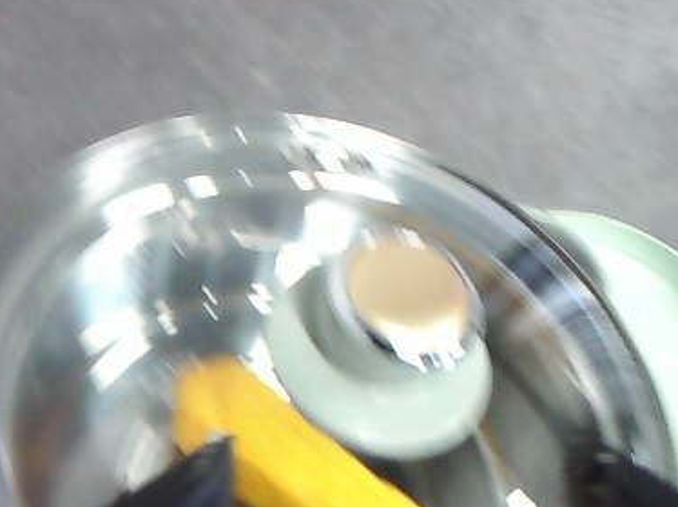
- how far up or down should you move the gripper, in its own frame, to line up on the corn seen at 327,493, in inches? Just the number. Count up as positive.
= -2.3
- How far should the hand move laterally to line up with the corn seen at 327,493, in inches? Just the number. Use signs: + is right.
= -0.8
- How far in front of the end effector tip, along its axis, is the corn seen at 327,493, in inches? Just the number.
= 3.0
